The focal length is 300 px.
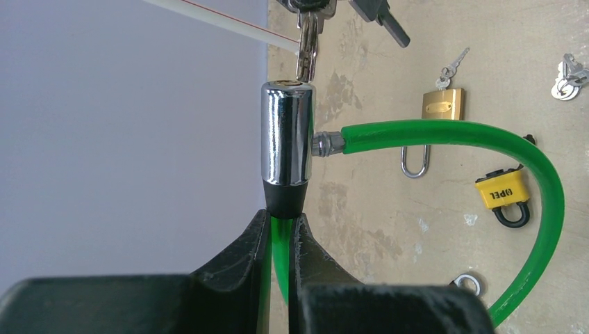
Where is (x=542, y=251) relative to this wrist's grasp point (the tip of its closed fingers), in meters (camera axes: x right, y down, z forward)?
(0.180, 0.034, 0.060)

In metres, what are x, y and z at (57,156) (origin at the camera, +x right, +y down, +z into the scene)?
(-0.476, -0.025, 0.580)

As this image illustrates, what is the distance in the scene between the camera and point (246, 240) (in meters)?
0.10

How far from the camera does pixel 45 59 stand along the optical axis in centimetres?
57.5

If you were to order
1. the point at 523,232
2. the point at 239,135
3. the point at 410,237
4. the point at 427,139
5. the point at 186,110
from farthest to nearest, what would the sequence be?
the point at 239,135 → the point at 186,110 → the point at 410,237 → the point at 523,232 → the point at 427,139

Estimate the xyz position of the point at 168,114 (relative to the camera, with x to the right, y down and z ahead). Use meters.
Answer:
(-0.310, -0.130, 0.704)

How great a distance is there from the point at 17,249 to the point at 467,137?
737 millimetres

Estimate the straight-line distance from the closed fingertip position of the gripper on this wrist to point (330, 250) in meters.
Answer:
0.48

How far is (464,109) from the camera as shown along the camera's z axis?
1.321 feet

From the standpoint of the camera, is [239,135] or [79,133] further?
[239,135]

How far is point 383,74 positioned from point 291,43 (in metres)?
0.22

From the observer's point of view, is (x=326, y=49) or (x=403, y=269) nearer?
(x=403, y=269)

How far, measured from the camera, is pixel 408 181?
46.9cm

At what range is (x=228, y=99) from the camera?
79.5 cm

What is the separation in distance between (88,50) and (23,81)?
0.424 feet

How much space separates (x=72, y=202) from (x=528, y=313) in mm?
765

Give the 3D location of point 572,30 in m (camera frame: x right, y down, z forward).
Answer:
(0.293, -0.149, 0.317)

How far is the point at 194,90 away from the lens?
2.437 feet

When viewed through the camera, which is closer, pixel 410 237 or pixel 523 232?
pixel 523 232

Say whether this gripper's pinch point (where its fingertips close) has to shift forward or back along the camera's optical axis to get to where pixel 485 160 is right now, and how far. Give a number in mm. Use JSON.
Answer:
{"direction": "forward", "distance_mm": 231}

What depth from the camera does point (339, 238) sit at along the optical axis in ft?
1.91

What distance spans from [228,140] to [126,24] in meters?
0.34

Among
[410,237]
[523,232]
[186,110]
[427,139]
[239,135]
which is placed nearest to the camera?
[427,139]

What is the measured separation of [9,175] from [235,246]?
0.67m

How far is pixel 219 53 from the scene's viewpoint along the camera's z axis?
0.79 meters

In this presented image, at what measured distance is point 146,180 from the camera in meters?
0.67

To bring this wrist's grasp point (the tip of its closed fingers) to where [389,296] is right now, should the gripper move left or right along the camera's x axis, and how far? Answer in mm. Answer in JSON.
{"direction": "right", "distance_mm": 18}
